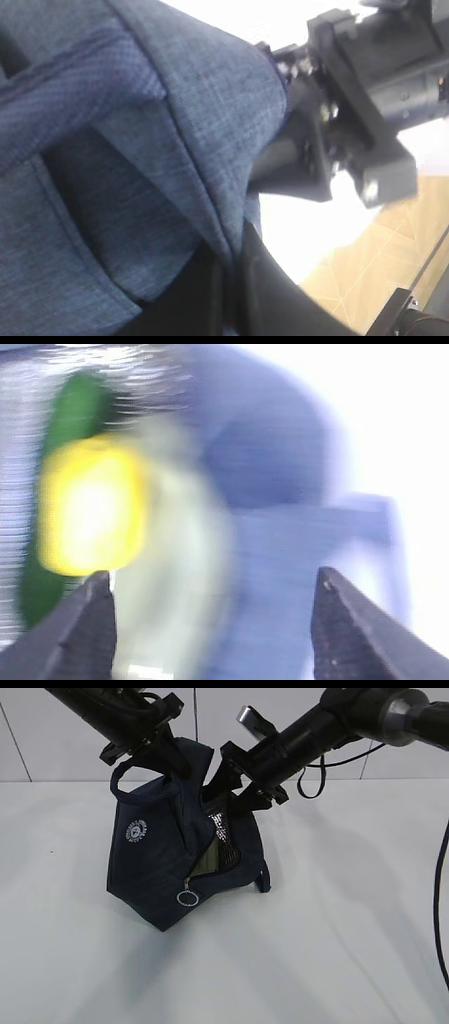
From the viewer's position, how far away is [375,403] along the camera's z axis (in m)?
0.236

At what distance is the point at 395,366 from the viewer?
22.9cm

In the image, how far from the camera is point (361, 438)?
0.242 meters

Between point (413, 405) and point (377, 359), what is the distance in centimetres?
3.2

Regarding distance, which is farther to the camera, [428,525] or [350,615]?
[428,525]

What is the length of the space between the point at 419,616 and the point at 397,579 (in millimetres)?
19

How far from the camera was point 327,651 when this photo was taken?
109 millimetres

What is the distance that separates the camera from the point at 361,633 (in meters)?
0.089

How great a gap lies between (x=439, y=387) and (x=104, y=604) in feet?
0.600

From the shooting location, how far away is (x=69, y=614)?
3.77 inches

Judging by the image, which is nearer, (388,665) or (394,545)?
(388,665)

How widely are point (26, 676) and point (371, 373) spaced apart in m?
0.218

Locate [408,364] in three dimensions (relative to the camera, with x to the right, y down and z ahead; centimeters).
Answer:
(8.8, -7.1, 22.5)

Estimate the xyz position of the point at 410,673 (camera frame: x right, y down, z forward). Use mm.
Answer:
(29, 26, 75)

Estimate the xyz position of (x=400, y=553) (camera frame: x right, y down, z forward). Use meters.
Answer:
(0.086, 0.020, 0.231)

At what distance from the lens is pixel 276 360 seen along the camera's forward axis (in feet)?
0.909

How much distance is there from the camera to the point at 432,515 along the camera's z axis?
0.720ft

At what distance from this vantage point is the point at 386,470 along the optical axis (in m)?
0.233

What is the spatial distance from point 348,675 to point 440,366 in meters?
0.171

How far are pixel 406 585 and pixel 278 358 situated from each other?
5.79 inches
